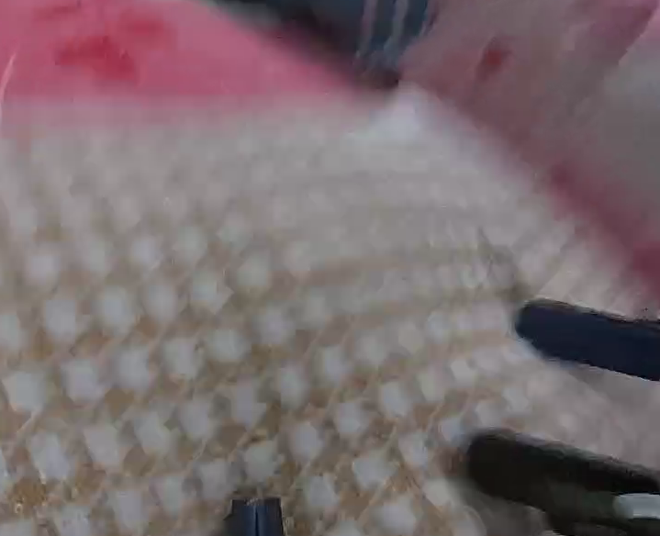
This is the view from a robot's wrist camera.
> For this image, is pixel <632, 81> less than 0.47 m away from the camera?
Yes
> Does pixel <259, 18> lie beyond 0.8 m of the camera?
No
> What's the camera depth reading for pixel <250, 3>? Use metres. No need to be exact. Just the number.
0.59
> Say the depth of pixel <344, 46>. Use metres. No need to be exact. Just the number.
0.53
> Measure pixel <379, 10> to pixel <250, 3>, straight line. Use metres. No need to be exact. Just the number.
0.18
